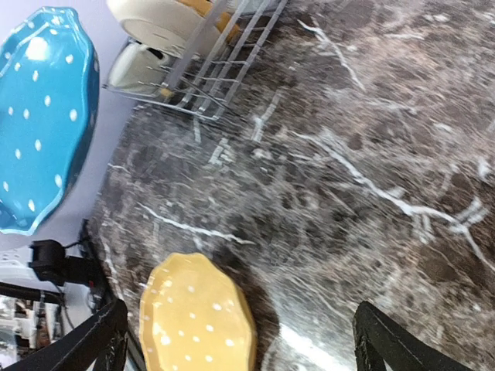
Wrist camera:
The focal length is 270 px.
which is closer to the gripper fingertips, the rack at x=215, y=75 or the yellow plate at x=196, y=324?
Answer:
yellow plate
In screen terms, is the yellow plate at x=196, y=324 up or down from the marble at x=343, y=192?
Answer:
down
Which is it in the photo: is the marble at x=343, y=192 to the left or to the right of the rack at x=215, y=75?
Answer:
right
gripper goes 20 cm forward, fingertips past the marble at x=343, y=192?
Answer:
yes
